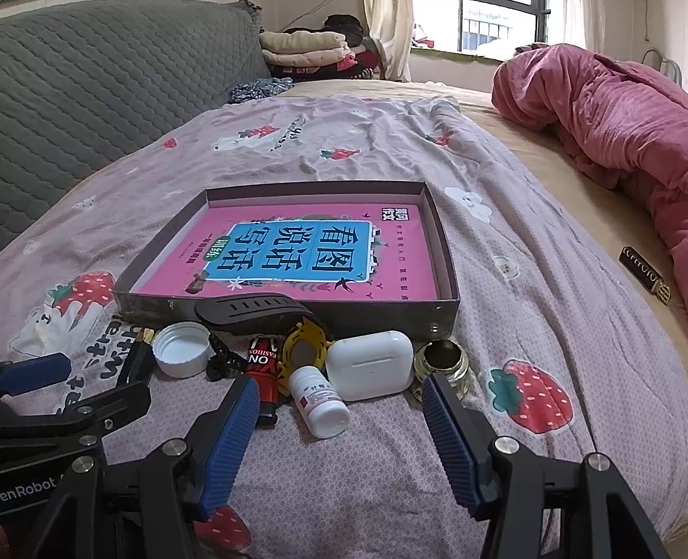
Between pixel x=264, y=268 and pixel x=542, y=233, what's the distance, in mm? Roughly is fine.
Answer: 338 mm
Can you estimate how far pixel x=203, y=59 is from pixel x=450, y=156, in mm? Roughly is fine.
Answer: 1176 mm
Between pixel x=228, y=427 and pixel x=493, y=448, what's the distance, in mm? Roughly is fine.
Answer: 74 mm
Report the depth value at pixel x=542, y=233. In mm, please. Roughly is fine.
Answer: 369 mm
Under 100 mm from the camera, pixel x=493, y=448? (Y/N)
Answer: Y
